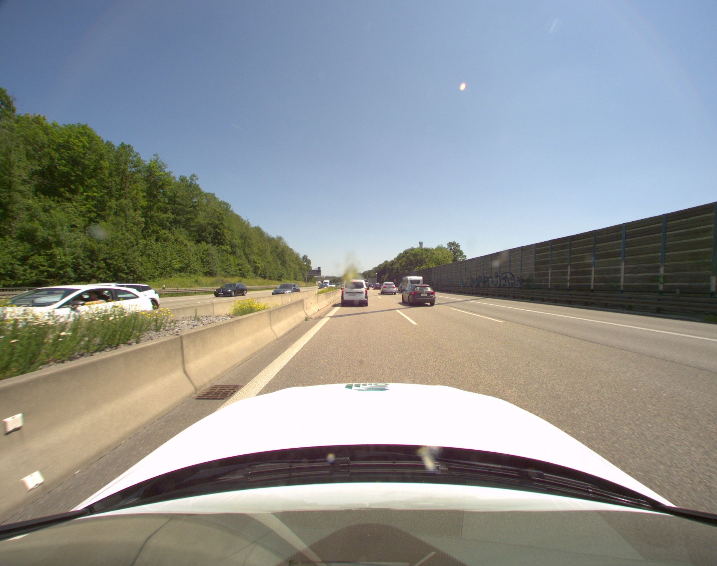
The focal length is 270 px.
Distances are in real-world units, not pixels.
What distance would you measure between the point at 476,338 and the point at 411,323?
122 inches

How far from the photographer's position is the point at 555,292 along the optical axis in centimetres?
1949

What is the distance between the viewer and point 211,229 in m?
57.1

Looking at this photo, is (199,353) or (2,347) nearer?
(2,347)

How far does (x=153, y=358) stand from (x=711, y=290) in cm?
1954

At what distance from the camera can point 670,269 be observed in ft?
43.8

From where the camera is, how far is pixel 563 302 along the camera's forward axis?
61.5ft

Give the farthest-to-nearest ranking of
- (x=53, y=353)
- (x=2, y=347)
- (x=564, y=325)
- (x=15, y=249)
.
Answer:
(x=15, y=249)
(x=564, y=325)
(x=53, y=353)
(x=2, y=347)

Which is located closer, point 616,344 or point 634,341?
point 616,344

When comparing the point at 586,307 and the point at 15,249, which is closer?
the point at 586,307

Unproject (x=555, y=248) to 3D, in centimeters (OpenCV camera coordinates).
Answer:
(1525, -257, 2137)

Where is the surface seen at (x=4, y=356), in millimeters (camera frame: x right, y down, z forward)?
(-3173, 655, 2368)

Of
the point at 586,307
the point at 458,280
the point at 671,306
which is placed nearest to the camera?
the point at 671,306

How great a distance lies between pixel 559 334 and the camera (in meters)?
7.64

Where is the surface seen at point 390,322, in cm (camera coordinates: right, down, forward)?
(103, 157, 1045)

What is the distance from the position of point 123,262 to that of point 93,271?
3.10 metres

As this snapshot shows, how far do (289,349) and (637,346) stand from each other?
8.05 metres

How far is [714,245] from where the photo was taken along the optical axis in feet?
38.3

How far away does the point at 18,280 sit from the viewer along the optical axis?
23.5m

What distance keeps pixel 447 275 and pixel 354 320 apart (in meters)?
39.9

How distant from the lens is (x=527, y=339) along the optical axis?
7056 millimetres

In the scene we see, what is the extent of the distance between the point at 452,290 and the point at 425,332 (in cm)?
3902

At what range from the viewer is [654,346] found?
20.1 feet
